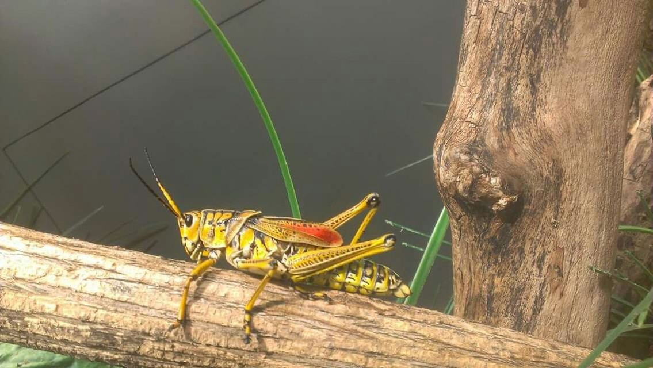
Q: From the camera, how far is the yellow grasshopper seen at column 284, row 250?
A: 16.3cm
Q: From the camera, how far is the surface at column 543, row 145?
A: 14.4cm
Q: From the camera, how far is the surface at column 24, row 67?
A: 21.6cm
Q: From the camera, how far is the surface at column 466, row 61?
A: 15.1cm
